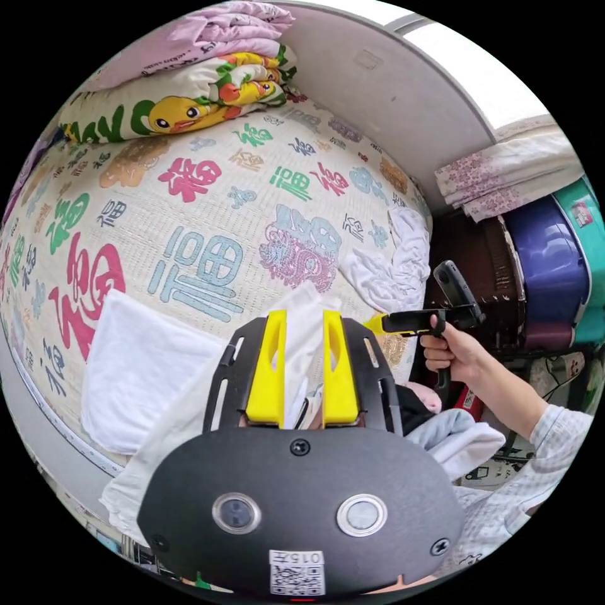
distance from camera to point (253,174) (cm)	29.6
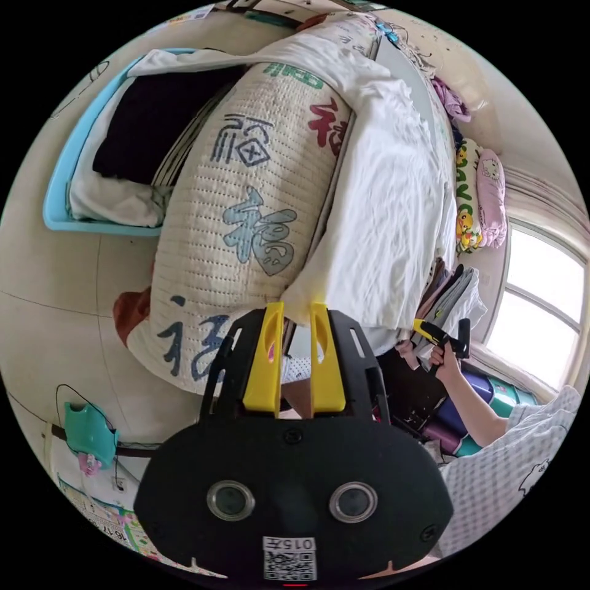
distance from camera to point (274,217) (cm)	17.3
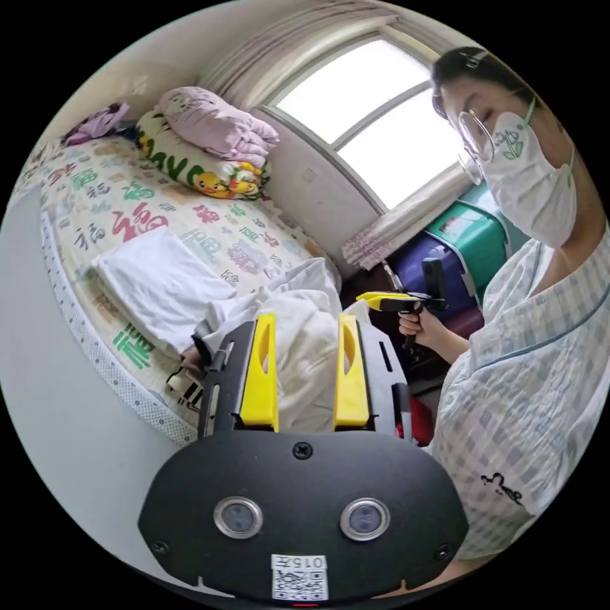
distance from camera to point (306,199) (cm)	125.4
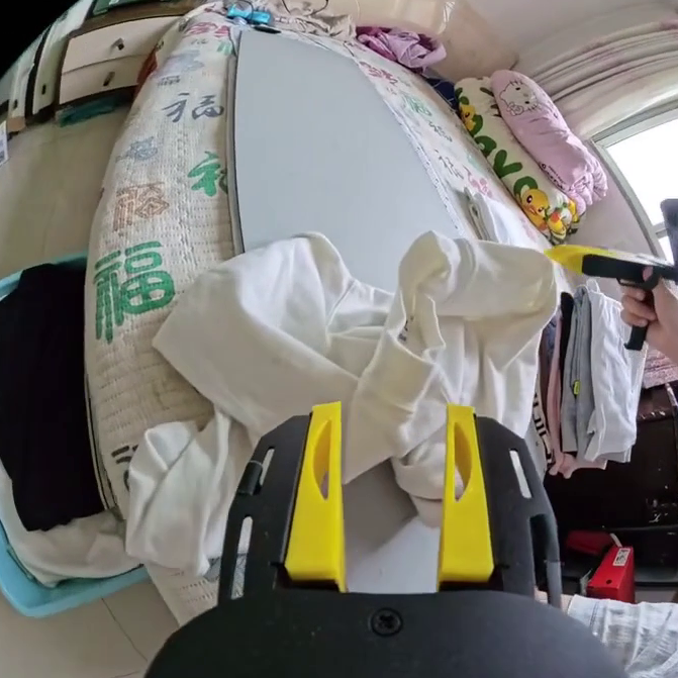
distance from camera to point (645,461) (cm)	67.9
